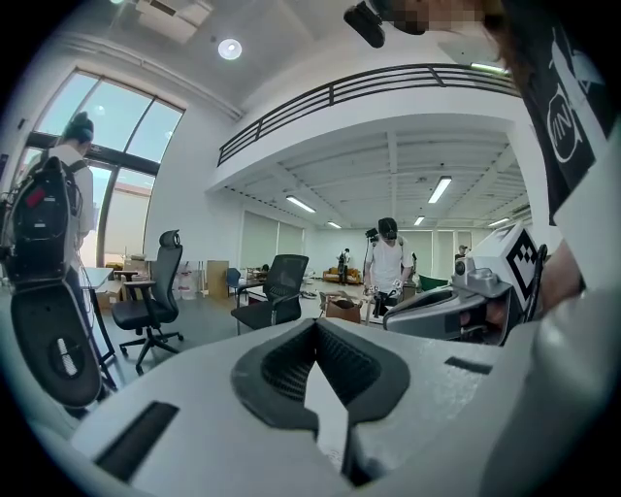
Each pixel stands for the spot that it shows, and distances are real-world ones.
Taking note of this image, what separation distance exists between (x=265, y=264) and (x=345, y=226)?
3.368 meters

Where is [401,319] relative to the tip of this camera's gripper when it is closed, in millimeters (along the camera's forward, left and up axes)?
(11, -79, -18)

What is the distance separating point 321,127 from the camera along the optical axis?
148.0cm

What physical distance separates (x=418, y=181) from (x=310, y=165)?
1.910m

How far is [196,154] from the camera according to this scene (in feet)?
8.861

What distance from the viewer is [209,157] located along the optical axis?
9.790 feet

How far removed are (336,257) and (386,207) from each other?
2620 millimetres

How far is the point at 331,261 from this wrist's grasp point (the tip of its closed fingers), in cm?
572.7

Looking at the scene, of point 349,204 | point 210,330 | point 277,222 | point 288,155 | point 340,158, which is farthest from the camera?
point 277,222

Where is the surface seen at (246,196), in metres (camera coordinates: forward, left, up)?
(4.138, 1.977, 1.532)

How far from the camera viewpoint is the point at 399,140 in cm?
161.6

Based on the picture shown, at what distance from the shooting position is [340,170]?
2.598 m

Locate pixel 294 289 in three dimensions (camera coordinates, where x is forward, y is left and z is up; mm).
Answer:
(1350, 164, -408)

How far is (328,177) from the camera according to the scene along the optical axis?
289.2 cm

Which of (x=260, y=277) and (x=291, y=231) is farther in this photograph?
(x=291, y=231)

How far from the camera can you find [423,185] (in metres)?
2.634

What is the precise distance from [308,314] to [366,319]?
226.6cm

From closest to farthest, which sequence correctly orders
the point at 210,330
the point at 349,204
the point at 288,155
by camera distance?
the point at 210,330
the point at 288,155
the point at 349,204

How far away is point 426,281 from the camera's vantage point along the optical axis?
4510mm

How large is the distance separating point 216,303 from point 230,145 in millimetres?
3728

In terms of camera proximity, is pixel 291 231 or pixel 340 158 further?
pixel 291 231

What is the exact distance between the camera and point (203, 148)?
2806mm

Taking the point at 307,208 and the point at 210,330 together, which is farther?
the point at 307,208

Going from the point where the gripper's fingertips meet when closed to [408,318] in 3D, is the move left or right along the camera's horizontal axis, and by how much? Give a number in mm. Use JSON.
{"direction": "right", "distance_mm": 84}

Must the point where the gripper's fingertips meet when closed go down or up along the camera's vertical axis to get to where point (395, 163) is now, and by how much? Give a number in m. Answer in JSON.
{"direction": "up", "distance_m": 1.348}

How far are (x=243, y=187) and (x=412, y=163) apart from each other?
385.1 centimetres

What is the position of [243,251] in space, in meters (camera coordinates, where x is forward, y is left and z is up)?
(4.154, 2.056, -0.156)
